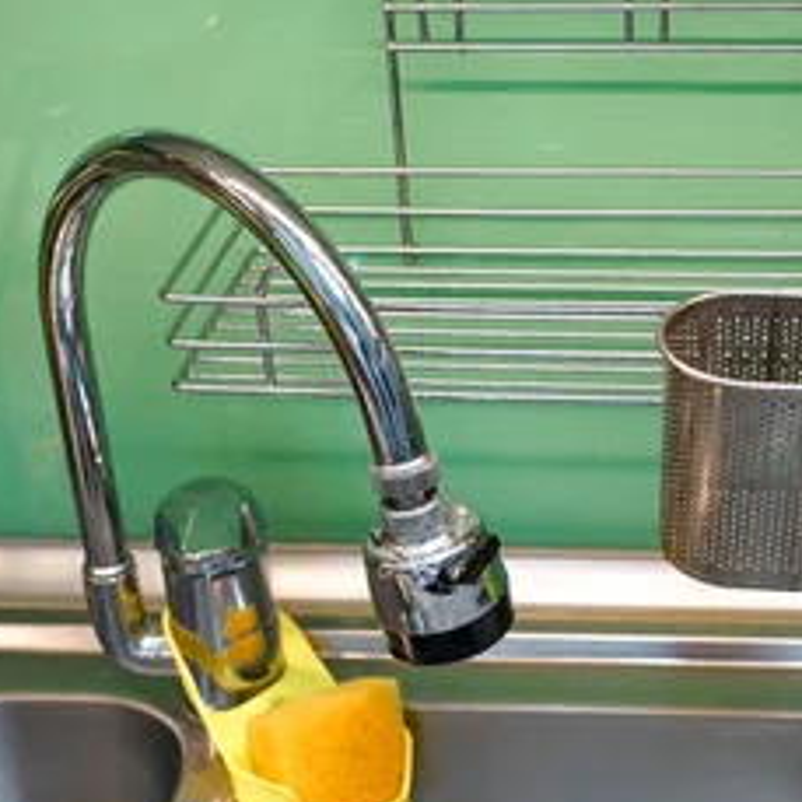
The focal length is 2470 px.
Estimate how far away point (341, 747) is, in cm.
112.9
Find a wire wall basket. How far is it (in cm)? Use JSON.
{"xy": [618, 281], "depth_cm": 118.8}
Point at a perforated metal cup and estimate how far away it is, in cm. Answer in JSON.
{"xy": [768, 436], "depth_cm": 104.1}
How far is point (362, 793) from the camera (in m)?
1.138
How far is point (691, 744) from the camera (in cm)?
121.0
